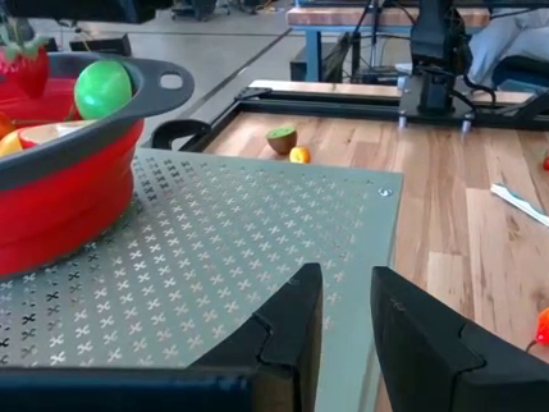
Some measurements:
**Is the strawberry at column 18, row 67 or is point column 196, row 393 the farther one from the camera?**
the strawberry at column 18, row 67

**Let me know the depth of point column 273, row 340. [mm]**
66 mm

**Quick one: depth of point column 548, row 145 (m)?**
0.62 m

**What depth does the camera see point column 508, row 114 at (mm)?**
669 mm

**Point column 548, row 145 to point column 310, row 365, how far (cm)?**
70 cm

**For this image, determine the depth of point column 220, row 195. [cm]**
29 cm

